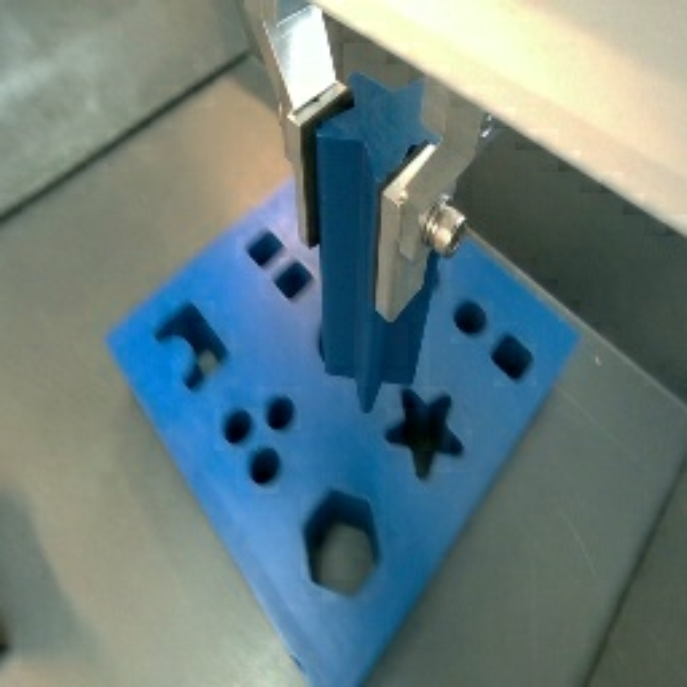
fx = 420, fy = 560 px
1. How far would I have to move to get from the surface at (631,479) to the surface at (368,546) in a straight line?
I get 18.6 cm.
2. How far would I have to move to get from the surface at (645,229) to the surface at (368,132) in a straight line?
I get 26.3 cm.
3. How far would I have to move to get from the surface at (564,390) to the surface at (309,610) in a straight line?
I get 22.6 cm.
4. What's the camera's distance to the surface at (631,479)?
The camera is 28.6 cm from the surface at (631,479).
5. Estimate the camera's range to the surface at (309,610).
Maybe 21.3 cm.
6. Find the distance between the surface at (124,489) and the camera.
The surface at (124,489) sits about 29.4 cm away.
